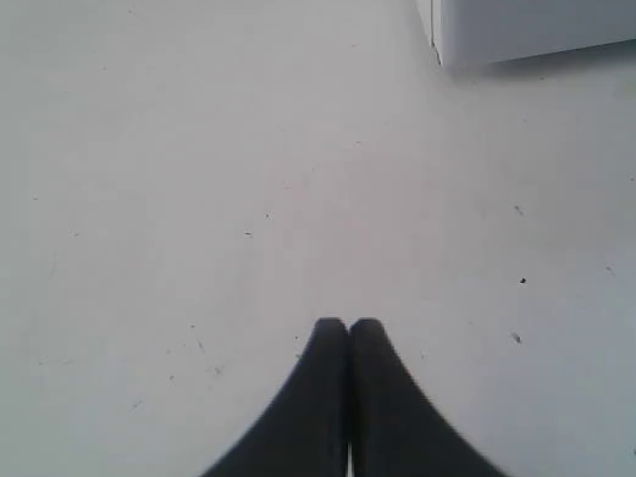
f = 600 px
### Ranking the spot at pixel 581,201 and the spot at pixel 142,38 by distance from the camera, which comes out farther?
The spot at pixel 142,38

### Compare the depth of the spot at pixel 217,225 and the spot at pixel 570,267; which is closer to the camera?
The spot at pixel 570,267

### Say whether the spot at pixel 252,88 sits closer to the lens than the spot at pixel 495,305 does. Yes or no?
No

